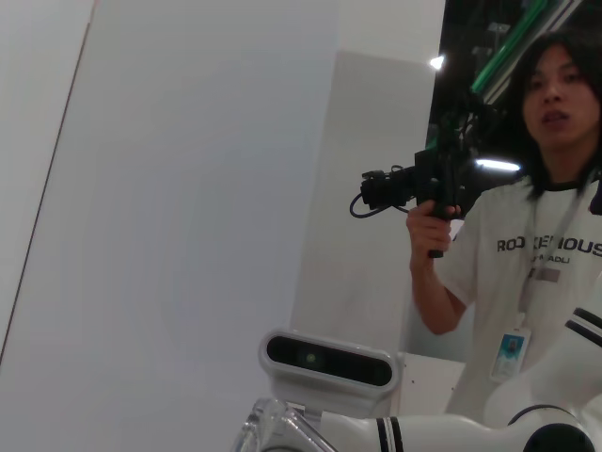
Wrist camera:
Camera-to-pixel 121,170 range? A rough figure will do. Say it as you would aloud.
eight hundred sixty-one millimetres
pixel 206,274 further than 400 millimetres from cam
Reply YES or NO.
YES
In this image, is pixel 550,52 over 730 millimetres away from the camera? Reply YES or NO.
YES
Pixel 171,411 — depth? A rough figure will do. Say it as you would aloud.
seven hundred ninety-two millimetres
